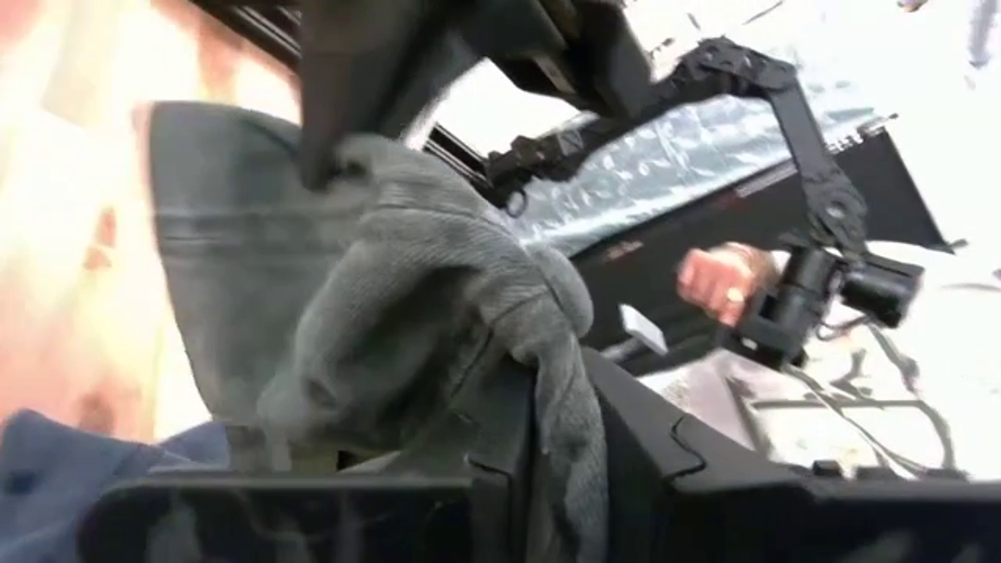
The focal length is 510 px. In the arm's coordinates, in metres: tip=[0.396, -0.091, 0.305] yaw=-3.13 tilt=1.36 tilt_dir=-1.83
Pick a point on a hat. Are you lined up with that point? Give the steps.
Hat: at (424, 282)
Where the gripper would land if it went straight down: below the picture
Gap right in the picture ≈ -0.033 m
Gap up in the picture ≈ 0.005 m
Picture right, in the arm's axes = (cos(yaw), sin(yaw)) = (cos(-3.13), sin(-3.13)) = (-1.000, -0.012)
Picture up, in the arm's axes = (-sin(yaw), cos(yaw)) = (0.012, -1.000)
Move = gap right × picture right + gap up × picture up = -0.033 × (-1.000, -0.012) + 0.005 × (0.012, -1.000) = (0.033, -0.005) m
Target = tip + move = (0.396, -0.091) + (0.033, -0.005) = (0.429, -0.096) m
Distance to move = √(0.033² + (-0.005)²) = 0.033 m
Lined up (within 0.02 m)? 0.033 ≥ 0.02, so no
